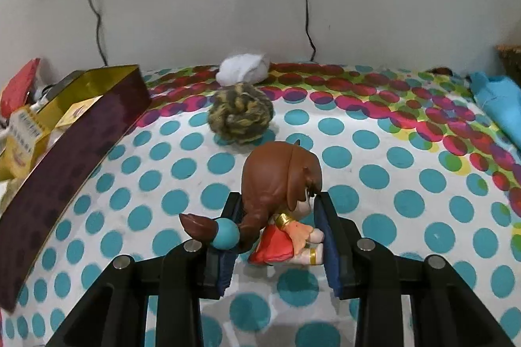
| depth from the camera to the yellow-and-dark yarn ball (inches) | 7.2 |
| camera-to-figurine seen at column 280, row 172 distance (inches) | 4.2 |
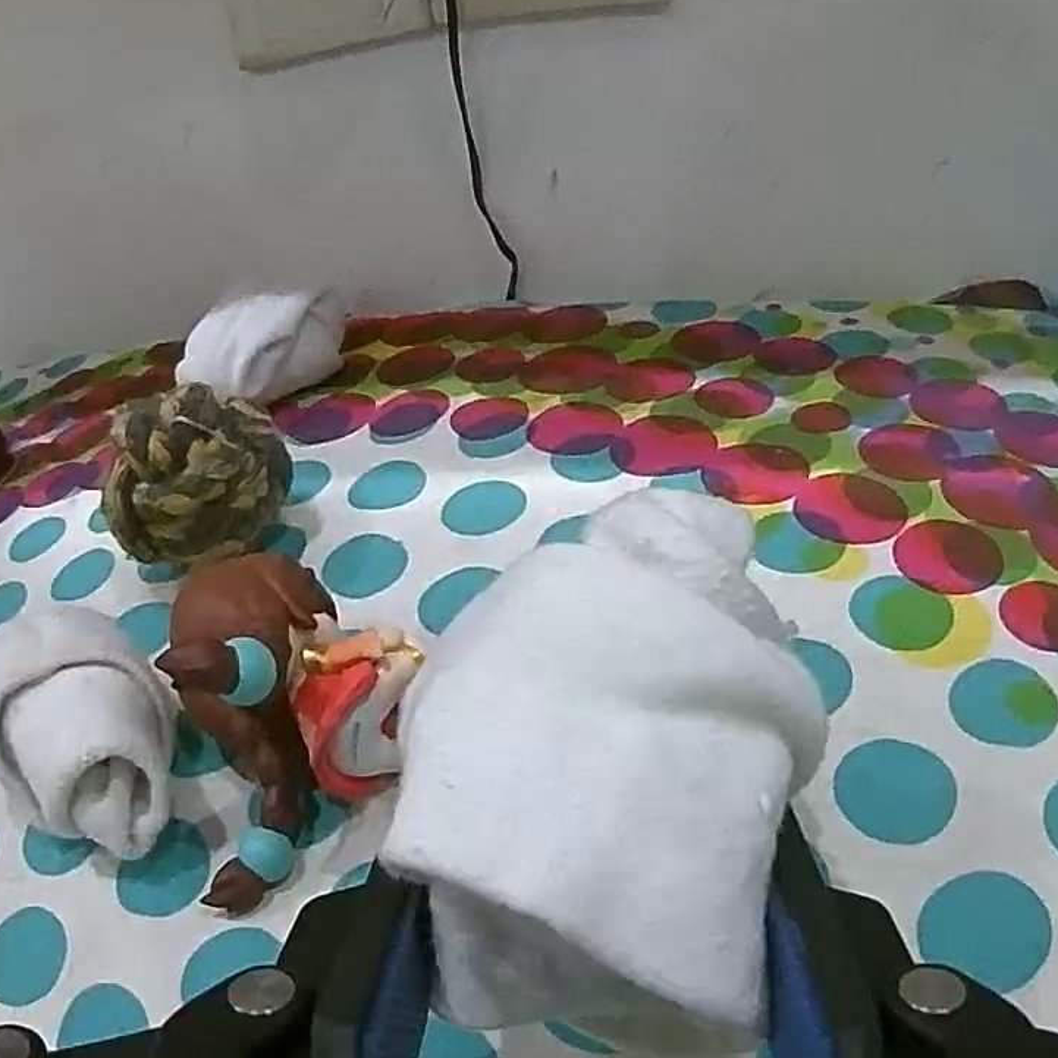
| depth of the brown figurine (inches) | 6.8 |
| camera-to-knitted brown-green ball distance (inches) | 8.5 |
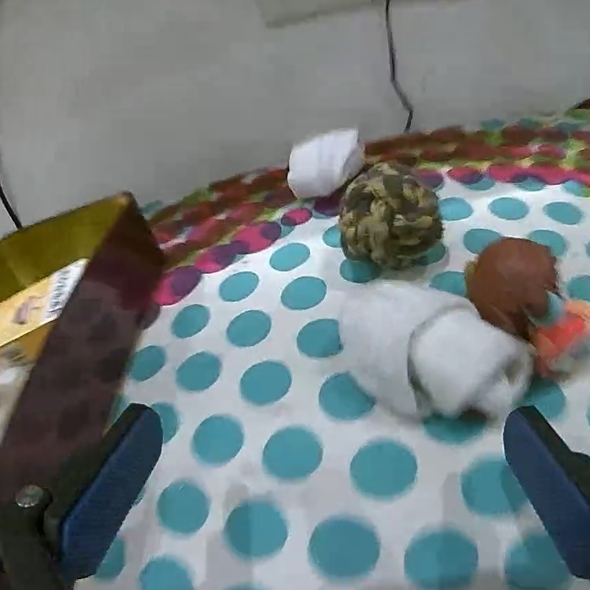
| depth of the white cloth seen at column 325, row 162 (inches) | 10.1 |
